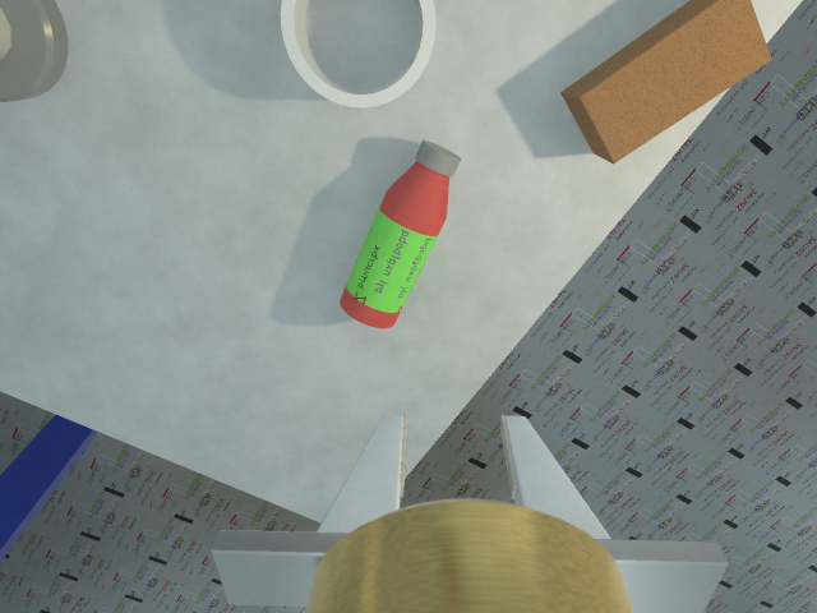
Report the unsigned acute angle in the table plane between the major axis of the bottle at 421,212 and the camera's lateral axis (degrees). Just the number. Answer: 66
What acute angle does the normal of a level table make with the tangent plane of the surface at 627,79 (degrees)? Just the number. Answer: 90
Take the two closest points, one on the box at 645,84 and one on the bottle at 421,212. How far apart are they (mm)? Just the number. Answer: 83
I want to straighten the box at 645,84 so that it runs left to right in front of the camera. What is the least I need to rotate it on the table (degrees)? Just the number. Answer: 36
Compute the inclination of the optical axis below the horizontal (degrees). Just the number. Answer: 64
